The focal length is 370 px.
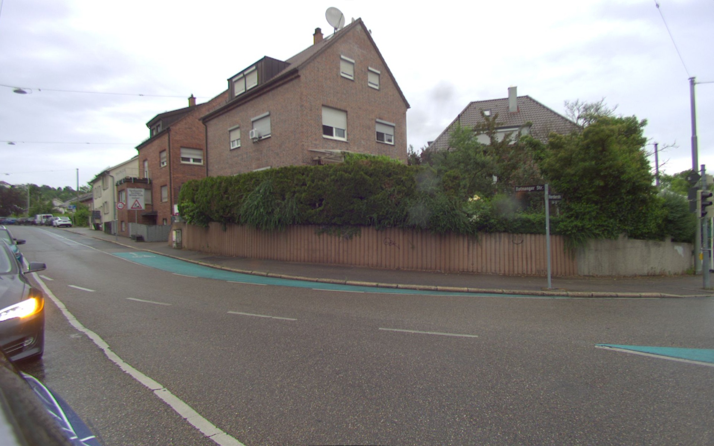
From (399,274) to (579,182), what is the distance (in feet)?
24.5

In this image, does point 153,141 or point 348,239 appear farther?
point 153,141

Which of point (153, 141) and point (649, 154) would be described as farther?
point (153, 141)

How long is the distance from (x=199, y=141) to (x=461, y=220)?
2458cm

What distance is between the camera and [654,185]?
13965 millimetres

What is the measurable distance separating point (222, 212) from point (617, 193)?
53.9 feet

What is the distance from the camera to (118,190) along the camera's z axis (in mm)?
34257

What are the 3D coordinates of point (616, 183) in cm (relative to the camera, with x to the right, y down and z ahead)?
(960, -135, 1342)

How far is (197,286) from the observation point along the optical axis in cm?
1031

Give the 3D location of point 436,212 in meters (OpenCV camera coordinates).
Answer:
(3.17, -0.35, 13.77)

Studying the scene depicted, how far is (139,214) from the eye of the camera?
32.6 metres

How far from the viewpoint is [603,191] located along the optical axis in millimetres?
13988

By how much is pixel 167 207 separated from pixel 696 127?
33657mm

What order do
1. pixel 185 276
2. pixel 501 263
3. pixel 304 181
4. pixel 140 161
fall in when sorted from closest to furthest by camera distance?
1. pixel 185 276
2. pixel 501 263
3. pixel 304 181
4. pixel 140 161

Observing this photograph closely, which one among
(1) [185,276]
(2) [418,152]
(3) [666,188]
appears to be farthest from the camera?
(2) [418,152]

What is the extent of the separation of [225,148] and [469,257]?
16614 millimetres

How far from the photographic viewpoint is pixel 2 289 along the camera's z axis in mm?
3962

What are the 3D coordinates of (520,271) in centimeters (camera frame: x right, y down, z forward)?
(644, 186, 1416)

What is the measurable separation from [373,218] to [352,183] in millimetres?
1721

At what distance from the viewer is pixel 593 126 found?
12.8 metres

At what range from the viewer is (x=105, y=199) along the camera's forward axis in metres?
41.8

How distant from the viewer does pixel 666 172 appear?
1382 centimetres

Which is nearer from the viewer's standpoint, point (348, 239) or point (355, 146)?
point (348, 239)
